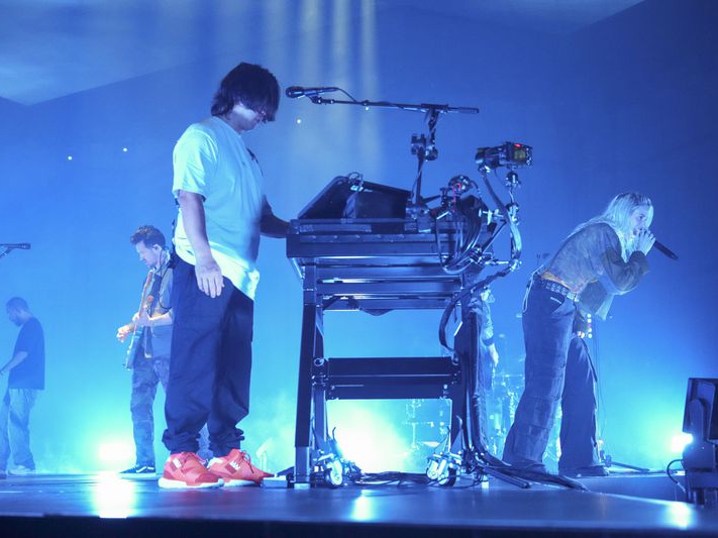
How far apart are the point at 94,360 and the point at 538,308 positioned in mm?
5935

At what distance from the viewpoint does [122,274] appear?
873cm

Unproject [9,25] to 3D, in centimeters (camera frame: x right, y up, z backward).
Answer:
(-337, 235, -792)

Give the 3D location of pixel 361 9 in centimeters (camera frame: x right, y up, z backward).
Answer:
(2, 267, -850)

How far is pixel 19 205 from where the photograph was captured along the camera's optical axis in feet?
29.1

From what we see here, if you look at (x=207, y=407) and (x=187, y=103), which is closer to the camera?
(x=207, y=407)

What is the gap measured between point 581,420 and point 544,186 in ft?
14.2

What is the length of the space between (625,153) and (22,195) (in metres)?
6.29

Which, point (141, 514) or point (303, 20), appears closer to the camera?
point (141, 514)

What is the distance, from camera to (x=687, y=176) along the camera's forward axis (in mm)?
7704

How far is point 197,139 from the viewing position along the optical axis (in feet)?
8.81

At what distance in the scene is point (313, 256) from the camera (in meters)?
2.62

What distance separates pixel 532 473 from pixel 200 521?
5.12 ft

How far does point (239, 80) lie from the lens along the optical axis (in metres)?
2.85

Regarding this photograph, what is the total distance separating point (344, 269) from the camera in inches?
113

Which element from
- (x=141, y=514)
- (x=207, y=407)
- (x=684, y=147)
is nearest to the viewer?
(x=141, y=514)

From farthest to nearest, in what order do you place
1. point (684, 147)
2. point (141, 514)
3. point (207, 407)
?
1. point (684, 147)
2. point (207, 407)
3. point (141, 514)

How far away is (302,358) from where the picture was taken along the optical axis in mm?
2687

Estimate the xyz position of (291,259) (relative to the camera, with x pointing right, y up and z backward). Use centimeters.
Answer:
(-22, 3, -273)

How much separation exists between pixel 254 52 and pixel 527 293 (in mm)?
5573

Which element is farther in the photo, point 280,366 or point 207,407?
point 280,366

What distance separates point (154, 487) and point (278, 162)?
21.1 feet

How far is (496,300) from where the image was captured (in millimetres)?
8127
